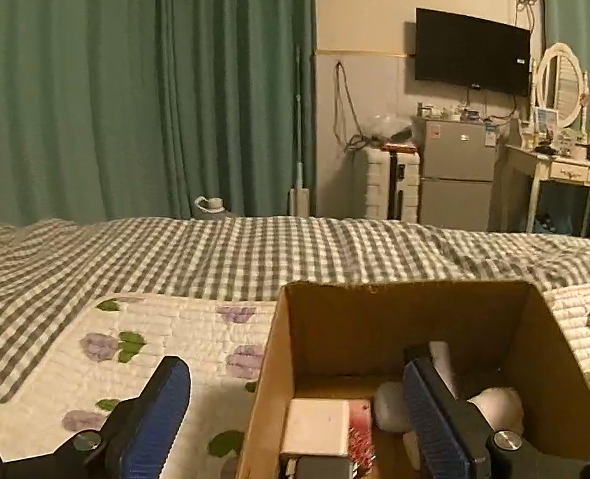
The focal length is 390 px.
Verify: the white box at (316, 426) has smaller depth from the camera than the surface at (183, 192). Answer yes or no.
Yes
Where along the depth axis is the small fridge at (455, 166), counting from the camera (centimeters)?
I'd estimate 181.5 cm.
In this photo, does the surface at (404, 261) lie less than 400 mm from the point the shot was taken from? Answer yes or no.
No
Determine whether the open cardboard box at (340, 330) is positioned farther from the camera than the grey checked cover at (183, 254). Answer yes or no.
No
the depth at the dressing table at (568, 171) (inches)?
Close to 65.3 in.
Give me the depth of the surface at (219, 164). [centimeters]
About 233.1 cm.
